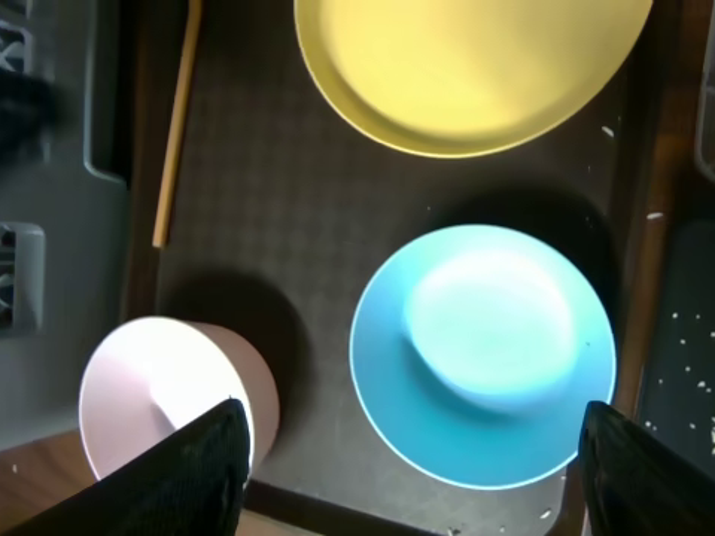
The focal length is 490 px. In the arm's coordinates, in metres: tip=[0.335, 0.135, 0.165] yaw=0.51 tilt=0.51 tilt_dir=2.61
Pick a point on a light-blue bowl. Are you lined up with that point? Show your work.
Light-blue bowl: pixel (483, 358)
Where the gripper would land: (496, 333)
Offset right in the image ≈ -0.006 m
Offset up in the image ≈ -0.014 m
Image right, in the arm's axes = (cos(yaw), sin(yaw)) = (cos(0.51), sin(0.51)) = (0.873, 0.488)
Image up, in the arm's axes = (-sin(yaw), cos(yaw)) = (-0.488, 0.873)
Move = offset right × image right + offset up × image up = -0.006 × (0.873, 0.488) + (-0.014) × (-0.488, 0.873) = (0.002, -0.015) m
New position = tip + move = (0.335, 0.135) + (0.002, -0.015) = (0.337, 0.120) m
Distance to move = √(0.002² + (-0.015)²) = 0.015 m
Lined up (within 0.02 m)? 0.015 < 0.02, so yes
